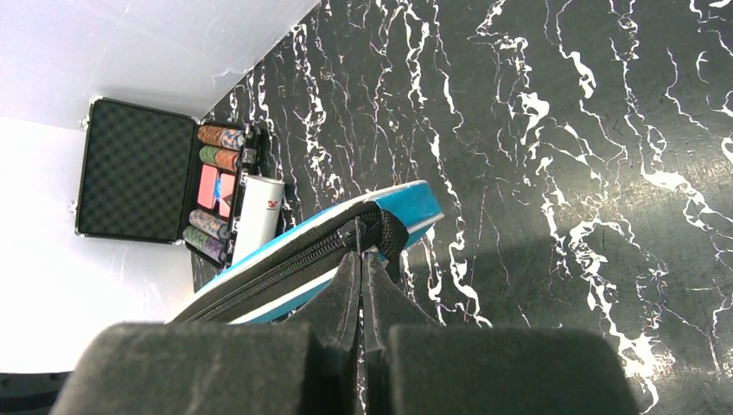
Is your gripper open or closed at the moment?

Closed, or very nearly so.

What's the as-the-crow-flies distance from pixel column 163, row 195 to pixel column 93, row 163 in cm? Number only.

14.6

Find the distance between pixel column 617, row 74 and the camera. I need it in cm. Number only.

35.2

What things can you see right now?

I can see a blue, white and black zippered pouch, an open case of poker chips and cards, a white cylindrical object, and my gripper's dark fingers.

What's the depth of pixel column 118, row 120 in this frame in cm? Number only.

78.3

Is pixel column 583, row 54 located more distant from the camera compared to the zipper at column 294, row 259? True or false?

true

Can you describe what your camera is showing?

My gripper is at a blue, white and black zippered pouch above a black surface with white marble-like veins, with an open poker chip case and a white cylinder near a white wall.

